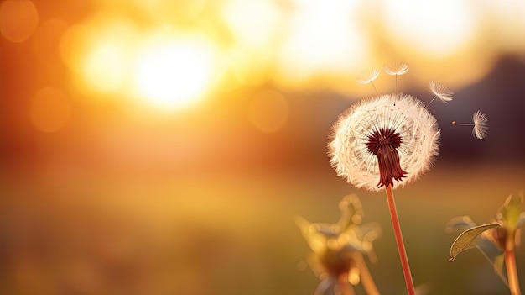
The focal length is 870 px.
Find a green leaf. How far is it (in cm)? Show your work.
Position in the image: (468, 239)
Edges: (449, 259), (499, 223)
Size in pixels = √((499 − 449)² + (259 − 223)²) = 62 px
Actual size ≈ 2.3 cm
Depth = focal length × actual size ÷ size in pixels = 870 × 2.3 ÷ 62 = 32.3 cm
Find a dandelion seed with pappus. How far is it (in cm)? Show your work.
Position in the image: (476, 124)
Edges: (452, 121), (487, 129)
Size in pixels = √((487 − 452)² + (129 − 121)²) = 36 px
Actual size ≈ 1.5 cm
Depth = focal length × actual size ÷ size in pixels = 870 × 1.5 ÷ 36 = 36.2 cm
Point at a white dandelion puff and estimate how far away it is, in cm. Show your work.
Position in the image: (384, 141)
Edges: (330, 159), (437, 125)
Size in pixels = √((437 − 330)² + (159 − 125)²) = 112 px
Actual size ≈ 4.8 cm
Depth = focal length × actual size ÷ size in pixels = 870 × 4.8 ÷ 112 = 37.3 cm
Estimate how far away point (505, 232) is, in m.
0.374
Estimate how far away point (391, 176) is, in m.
0.347
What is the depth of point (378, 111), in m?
0.372
